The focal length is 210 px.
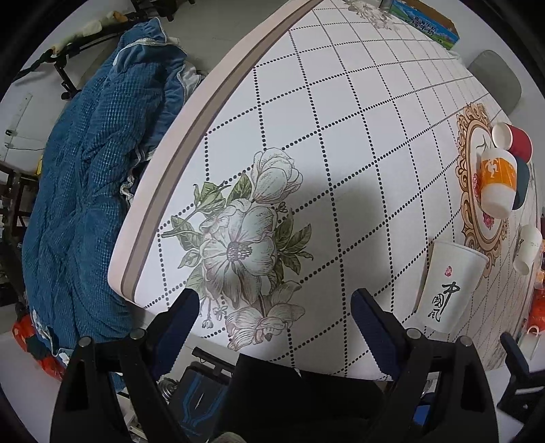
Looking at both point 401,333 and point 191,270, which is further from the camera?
point 191,270

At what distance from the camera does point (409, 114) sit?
19.4 cm

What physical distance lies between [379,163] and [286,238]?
125 mm

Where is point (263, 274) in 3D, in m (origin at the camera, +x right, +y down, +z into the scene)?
(-0.009, 0.038, 0.181)

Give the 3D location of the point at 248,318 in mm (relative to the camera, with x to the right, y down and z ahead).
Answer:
(-23, 79, 179)

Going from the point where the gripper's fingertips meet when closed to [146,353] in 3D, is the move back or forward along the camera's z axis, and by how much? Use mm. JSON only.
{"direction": "back", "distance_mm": 71}

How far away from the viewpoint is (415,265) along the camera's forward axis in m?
0.19

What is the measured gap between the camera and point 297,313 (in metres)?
0.18

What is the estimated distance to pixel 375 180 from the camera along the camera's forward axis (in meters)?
0.19

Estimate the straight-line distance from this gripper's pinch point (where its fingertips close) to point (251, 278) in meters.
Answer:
0.06

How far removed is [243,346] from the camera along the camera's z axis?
0.579 ft

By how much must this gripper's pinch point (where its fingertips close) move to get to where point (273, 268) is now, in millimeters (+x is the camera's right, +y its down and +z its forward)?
(0, -3, 52)

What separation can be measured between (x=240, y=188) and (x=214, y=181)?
2.5cm

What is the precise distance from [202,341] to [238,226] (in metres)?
0.93

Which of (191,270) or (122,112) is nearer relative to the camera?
(191,270)

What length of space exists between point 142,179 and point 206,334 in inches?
6.55

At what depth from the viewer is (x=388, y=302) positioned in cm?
18.5

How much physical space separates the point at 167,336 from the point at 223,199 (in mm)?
132

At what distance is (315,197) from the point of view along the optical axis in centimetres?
18.5

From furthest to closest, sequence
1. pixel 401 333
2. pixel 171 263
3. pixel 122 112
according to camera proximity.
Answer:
pixel 122 112 → pixel 171 263 → pixel 401 333

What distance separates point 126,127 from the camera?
433 millimetres

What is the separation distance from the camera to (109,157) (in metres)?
0.45

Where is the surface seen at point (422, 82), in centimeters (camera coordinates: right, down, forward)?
(22.9, -22.9, 19.8)

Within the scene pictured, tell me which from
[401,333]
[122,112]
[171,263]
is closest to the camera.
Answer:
[401,333]

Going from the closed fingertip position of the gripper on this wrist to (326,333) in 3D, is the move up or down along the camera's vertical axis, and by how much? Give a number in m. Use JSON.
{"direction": "down", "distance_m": 0.064}

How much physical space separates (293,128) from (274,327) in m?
0.19
